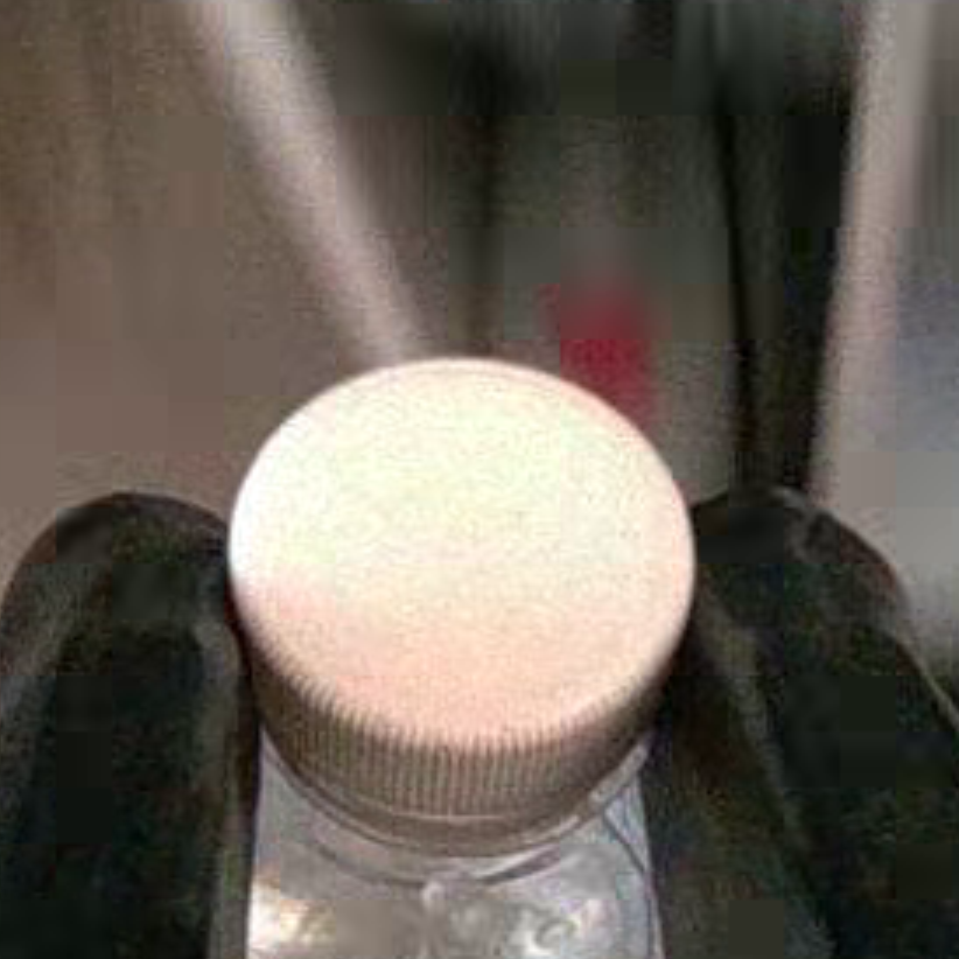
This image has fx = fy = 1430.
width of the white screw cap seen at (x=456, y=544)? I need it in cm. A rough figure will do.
3 cm

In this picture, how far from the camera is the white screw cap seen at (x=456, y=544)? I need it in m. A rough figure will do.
0.09 m

